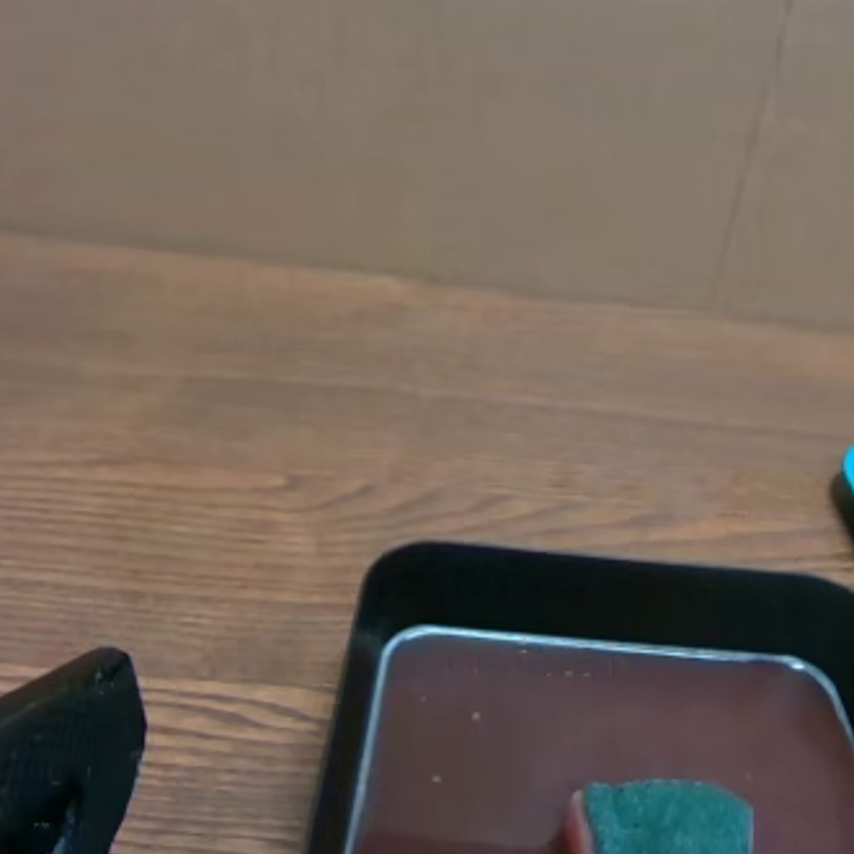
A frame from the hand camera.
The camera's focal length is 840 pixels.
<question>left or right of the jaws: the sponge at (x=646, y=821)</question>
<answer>Right for the sponge at (x=646, y=821).</answer>
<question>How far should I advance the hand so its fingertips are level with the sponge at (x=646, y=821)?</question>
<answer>I'd say 8.7cm.</answer>
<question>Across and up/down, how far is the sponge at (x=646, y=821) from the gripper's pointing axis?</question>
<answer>Go 2.7cm to the right and 13.7cm down.</answer>
